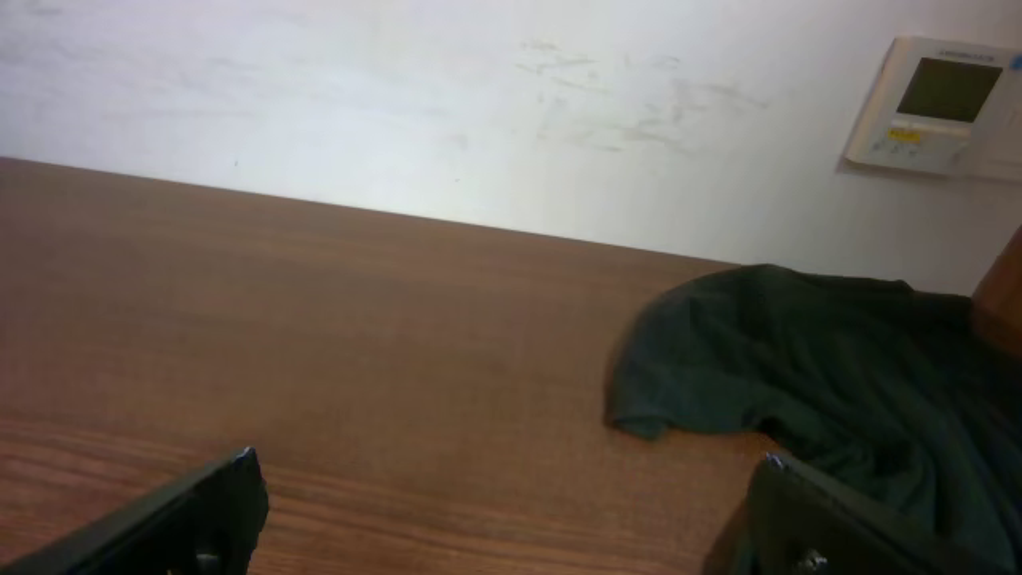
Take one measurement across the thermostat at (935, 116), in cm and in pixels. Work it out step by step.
Actual size ≈ 12.7 cm
Endpoints: (927, 171), (946, 41)
Size in pixels = √((946 - 927)² + (171 - 41)²) = 131 px
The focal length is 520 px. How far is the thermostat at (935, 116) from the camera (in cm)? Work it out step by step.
Depth = focal length × actual size / size in pixels = 520 × 12.7 / 131 = 50.4 cm
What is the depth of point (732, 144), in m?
0.568
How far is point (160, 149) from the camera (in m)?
0.607
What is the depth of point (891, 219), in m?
0.591
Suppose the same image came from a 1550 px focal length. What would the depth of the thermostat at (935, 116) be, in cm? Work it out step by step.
Depth = focal length × actual size / size in pixels = 1550 × 12.7 / 131 = 150.3 cm
